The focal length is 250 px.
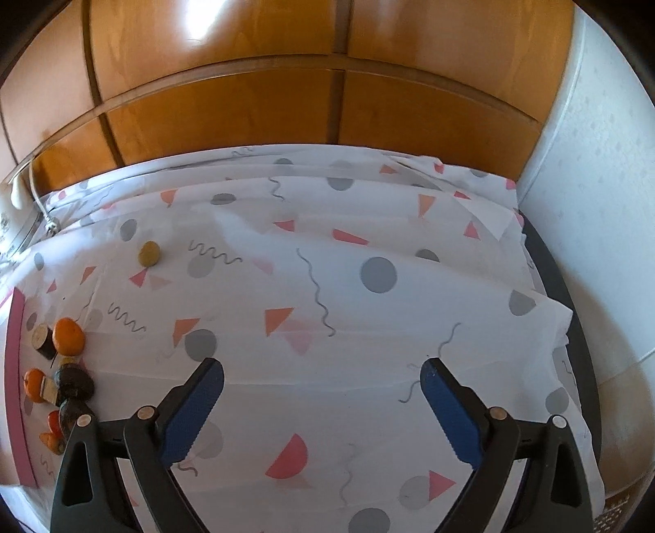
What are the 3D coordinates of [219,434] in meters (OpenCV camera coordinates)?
(-0.077, 0.112, 0.154)

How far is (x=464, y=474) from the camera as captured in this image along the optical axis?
0.454ft

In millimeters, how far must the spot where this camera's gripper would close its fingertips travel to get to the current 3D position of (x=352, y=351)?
74

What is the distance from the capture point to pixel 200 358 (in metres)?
0.187

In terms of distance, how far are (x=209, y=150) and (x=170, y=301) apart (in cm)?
25.2

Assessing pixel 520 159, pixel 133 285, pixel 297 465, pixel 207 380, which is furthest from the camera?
pixel 520 159

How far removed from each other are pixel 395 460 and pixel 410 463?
1.3cm

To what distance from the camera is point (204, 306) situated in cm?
21.4

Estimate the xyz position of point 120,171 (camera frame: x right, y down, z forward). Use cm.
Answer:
(-35.4, -20.2, 30.3)

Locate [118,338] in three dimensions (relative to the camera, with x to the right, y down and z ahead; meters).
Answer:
(-0.203, 0.051, 0.186)

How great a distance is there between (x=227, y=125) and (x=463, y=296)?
1.235 feet

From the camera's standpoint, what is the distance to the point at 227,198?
10.40 inches

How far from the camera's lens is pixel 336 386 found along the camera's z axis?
0.182m

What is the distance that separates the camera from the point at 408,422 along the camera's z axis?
167 millimetres

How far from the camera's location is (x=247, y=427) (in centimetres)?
16.0

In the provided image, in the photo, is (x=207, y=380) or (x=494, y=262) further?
(x=494, y=262)

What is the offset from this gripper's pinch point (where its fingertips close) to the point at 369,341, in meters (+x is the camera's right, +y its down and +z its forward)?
(0.038, 0.009, 0.073)

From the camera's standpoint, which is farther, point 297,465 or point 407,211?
point 407,211

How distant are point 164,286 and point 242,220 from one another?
10.7 centimetres

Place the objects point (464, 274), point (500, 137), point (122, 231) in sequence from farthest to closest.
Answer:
point (500, 137) → point (122, 231) → point (464, 274)

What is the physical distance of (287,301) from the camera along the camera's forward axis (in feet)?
0.727

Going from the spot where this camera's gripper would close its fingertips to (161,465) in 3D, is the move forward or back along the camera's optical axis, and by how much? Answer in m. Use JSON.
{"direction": "back", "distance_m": 0.087}

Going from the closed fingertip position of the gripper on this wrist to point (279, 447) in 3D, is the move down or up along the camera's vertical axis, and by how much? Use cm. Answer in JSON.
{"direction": "down", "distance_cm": 8.0}

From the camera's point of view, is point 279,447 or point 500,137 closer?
point 279,447

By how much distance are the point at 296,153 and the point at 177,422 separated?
0.361 meters

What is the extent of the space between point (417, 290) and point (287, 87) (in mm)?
308

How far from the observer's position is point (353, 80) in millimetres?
255
